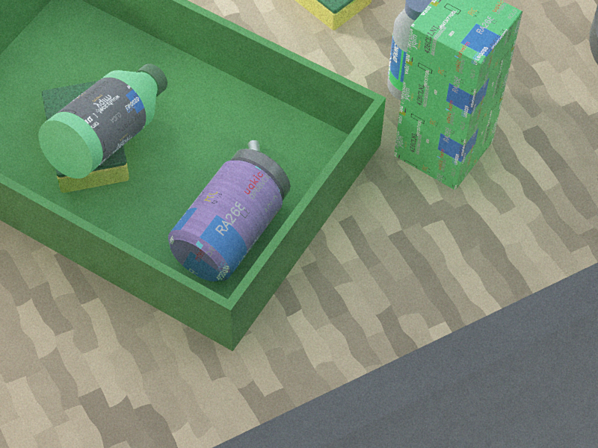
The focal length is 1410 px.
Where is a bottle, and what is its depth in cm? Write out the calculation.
Location: (101, 120)
Edges: (86, 91), (126, 142)
Size in pixels = √((126 - 86)² + (142 - 91)²) = 65 px
Physical size ≈ 5.7 cm
Depth = focal length · physical size / size in pixels = 1410 · 5.7 / 65 = 123.6 cm
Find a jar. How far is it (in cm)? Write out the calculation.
Location: (229, 215)
Edges: (187, 270), (273, 160)
Size in pixels = √((273 - 187)² + (270 - 160)²) = 140 px
Physical size ≈ 12.4 cm
Depth = focal length · physical size / size in pixels = 1410 · 12.4 / 140 = 124.9 cm
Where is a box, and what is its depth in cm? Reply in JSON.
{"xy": [454, 85], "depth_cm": 120.5}
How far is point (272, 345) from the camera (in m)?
1.235
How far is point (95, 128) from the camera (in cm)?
122.7
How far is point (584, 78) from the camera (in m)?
1.397
